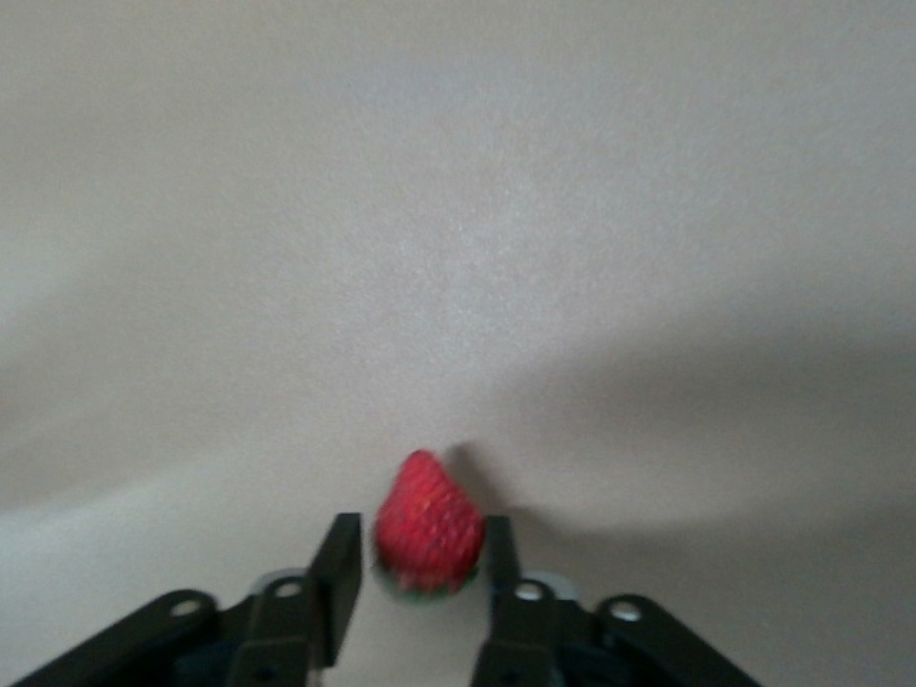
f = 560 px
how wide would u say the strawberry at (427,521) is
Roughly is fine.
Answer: 3 centimeters
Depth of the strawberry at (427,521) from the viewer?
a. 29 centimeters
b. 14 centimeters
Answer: b
